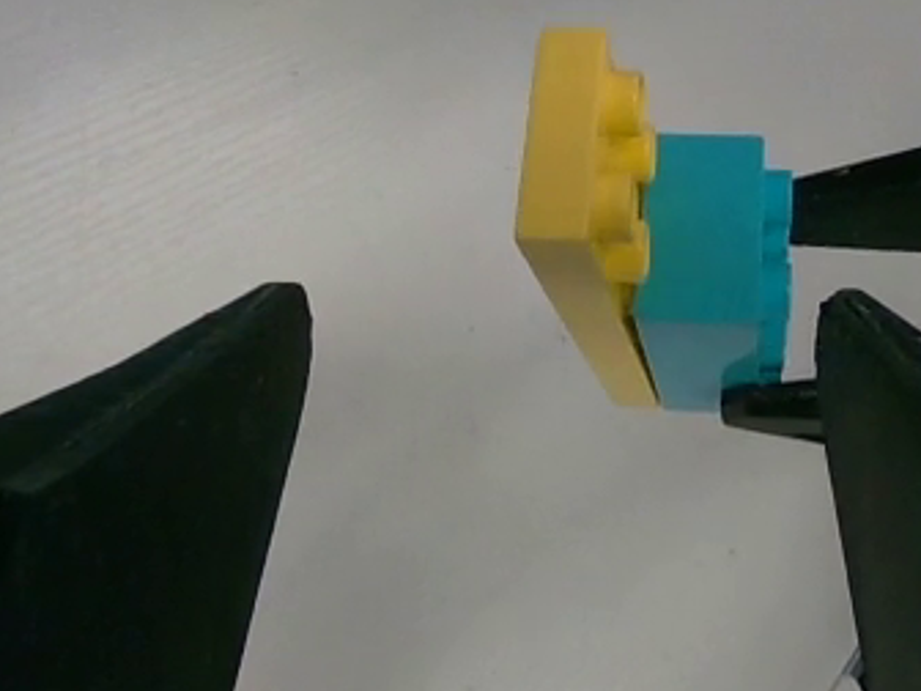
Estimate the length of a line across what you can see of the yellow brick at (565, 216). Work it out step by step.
Real size ≈ 1.7 cm
Edge pixels: (516, 217), (642, 216)
Apparent size = √((642 − 516)² + (217 − 216)²) = 126 px
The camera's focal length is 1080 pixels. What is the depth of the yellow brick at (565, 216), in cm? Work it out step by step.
Depth = focal length × real size ÷ apparent size = 1080 × 1.7 ÷ 126 = 14.6 cm
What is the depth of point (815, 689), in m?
0.482
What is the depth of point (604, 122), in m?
0.143
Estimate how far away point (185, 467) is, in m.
0.106
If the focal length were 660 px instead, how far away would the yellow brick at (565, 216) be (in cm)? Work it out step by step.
Depth = focal length × real size ÷ apparent size = 660 × 1.7 ÷ 126 = 8.9 cm
